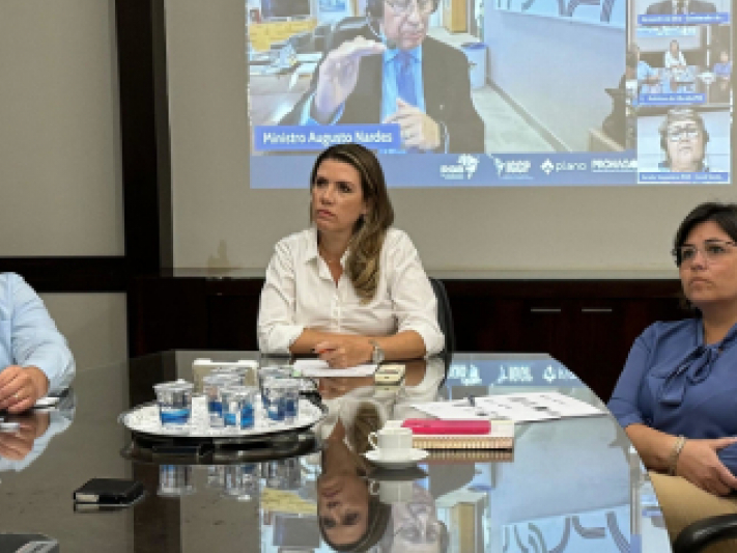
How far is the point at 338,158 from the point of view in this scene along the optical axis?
12.2ft

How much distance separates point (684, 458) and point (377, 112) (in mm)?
2695

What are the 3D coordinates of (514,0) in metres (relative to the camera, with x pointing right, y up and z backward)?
(0.62, 1.16, -4.85)

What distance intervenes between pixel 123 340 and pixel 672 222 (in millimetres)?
2492

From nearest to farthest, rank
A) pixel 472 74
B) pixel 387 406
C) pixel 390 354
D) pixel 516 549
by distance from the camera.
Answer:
pixel 516 549 → pixel 387 406 → pixel 390 354 → pixel 472 74

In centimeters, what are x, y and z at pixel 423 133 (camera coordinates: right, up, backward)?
(24, 61, -494)

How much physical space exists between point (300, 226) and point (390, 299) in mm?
1541

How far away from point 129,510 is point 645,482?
79 cm

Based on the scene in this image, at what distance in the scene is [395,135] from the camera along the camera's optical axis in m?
4.96

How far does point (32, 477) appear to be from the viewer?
1888mm

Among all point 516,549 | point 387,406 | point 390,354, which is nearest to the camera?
point 516,549

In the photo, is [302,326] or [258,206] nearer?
[302,326]

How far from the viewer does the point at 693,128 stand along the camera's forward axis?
4776 mm

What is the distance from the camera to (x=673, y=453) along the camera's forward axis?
2641 millimetres

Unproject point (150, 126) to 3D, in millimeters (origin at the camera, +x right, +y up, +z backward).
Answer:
(-931, 643, -4955)

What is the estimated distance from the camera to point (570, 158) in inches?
191

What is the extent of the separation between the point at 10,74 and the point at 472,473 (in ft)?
13.0

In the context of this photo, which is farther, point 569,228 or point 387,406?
point 569,228

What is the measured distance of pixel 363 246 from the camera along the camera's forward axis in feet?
12.0

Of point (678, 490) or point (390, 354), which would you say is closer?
point (678, 490)

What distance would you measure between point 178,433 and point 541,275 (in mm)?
2866

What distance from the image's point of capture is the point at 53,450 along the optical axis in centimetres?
210

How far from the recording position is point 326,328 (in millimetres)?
3580
